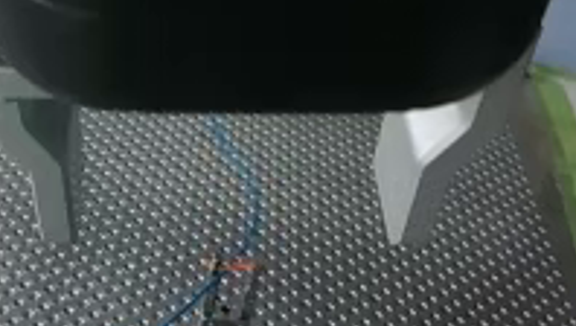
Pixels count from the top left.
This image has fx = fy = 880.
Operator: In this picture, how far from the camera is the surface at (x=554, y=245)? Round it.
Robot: 88cm
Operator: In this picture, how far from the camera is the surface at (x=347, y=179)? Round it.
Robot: 90cm
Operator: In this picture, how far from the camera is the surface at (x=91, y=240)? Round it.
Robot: 75cm
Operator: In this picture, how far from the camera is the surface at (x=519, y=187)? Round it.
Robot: 94cm
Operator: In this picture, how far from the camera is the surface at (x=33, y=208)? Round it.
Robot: 76cm
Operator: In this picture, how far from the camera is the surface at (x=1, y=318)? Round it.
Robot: 66cm
